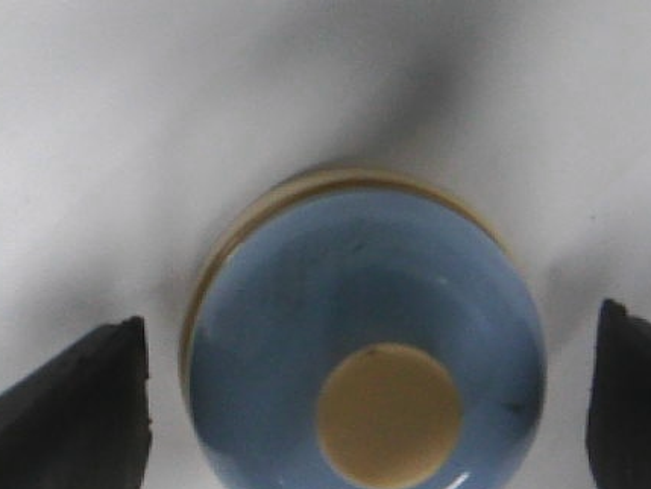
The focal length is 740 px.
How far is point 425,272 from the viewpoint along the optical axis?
10.9 cm

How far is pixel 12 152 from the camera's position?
138mm

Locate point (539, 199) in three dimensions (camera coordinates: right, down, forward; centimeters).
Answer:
(4.2, -0.9, 14.3)

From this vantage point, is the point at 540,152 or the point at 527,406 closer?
the point at 527,406

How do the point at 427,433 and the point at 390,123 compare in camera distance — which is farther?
the point at 390,123

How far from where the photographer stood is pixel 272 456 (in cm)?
10.8

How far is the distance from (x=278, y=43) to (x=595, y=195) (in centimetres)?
6.8

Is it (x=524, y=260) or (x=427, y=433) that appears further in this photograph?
(x=524, y=260)

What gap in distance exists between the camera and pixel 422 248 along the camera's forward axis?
11.1cm

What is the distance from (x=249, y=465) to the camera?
11.0 cm

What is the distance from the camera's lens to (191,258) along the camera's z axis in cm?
14.2

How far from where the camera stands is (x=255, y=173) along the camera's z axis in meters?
0.14

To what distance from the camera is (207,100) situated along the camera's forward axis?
0.14m

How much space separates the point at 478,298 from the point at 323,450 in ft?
0.10

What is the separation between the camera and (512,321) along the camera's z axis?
0.11 meters

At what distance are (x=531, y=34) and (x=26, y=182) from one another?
0.10 meters

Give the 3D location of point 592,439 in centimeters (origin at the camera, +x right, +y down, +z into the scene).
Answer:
(4.0, 2.9, 11.3)

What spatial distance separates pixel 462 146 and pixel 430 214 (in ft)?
0.10

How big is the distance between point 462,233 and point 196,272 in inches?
2.09

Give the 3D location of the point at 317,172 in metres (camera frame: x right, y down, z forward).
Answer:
(-0.001, -0.014, 0.140)

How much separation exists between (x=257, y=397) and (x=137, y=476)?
2.3 centimetres
